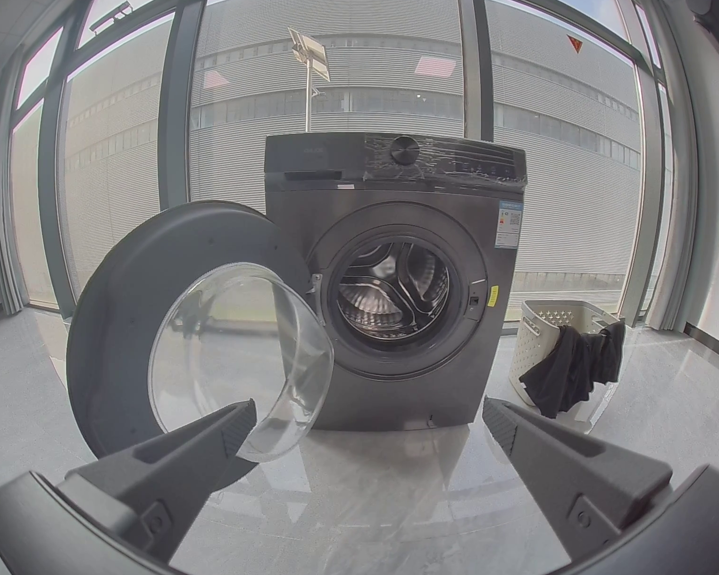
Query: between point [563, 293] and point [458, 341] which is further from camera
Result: point [563, 293]
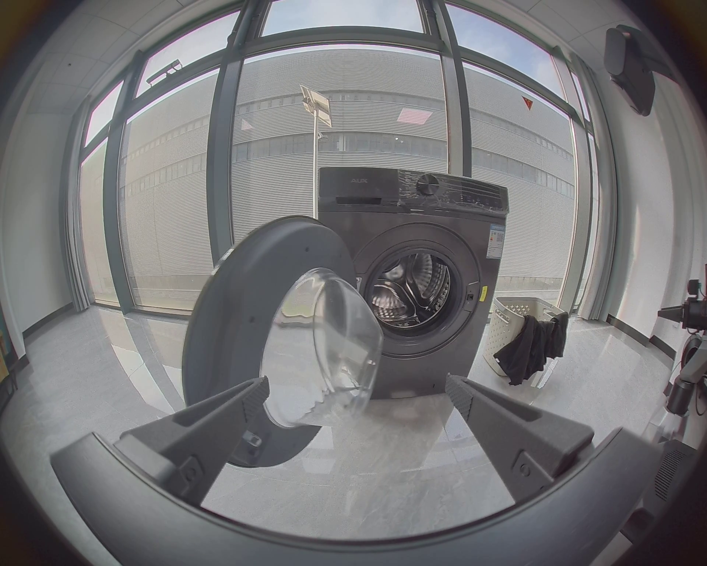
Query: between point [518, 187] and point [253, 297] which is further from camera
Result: point [518, 187]
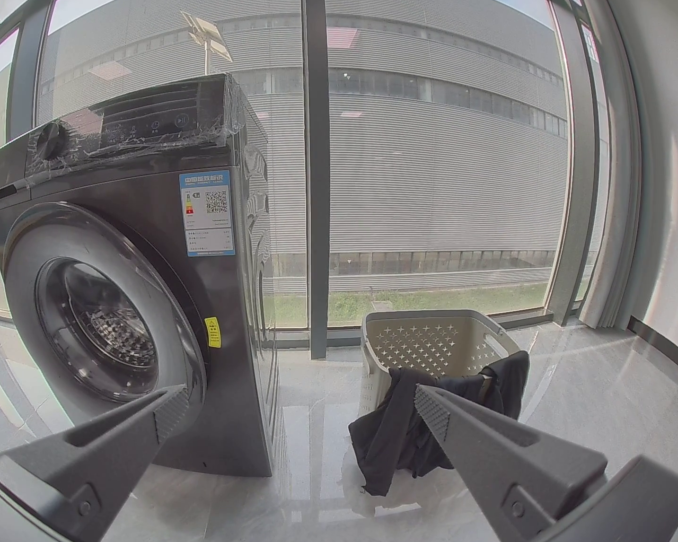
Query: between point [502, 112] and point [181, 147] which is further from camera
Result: point [502, 112]
